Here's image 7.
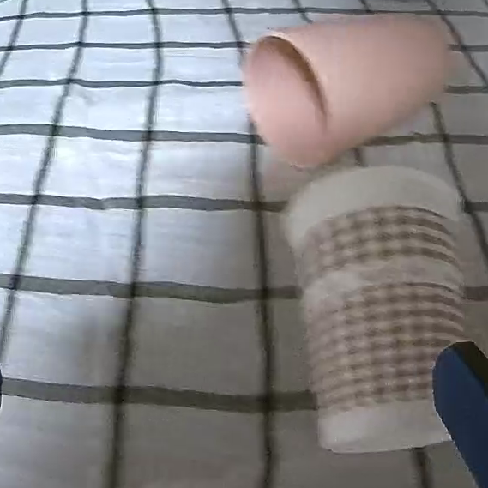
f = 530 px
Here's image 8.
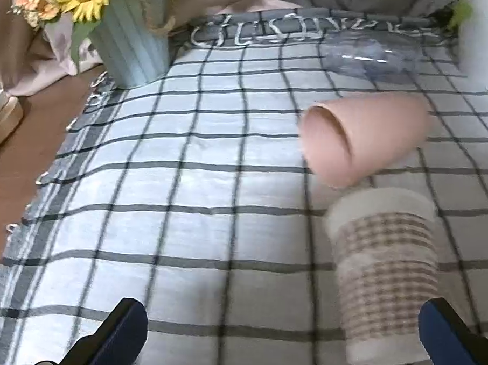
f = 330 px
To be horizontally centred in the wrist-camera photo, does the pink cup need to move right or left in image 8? Left
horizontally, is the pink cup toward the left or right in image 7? Right
